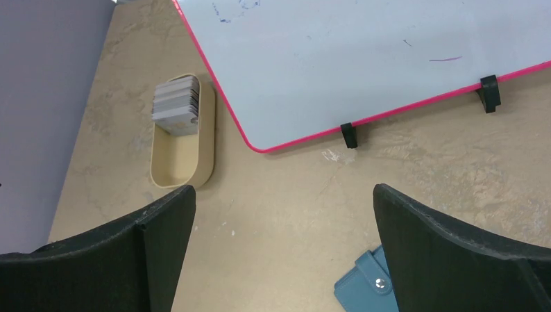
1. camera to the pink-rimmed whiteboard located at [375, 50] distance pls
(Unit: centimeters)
32.0
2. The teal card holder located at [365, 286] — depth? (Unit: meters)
0.324
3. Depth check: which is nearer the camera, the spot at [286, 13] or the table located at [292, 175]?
spot at [286, 13]
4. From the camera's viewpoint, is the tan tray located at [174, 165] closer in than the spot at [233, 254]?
No.
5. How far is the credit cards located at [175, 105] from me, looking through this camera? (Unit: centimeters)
47.8
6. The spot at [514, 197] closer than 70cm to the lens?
Yes.
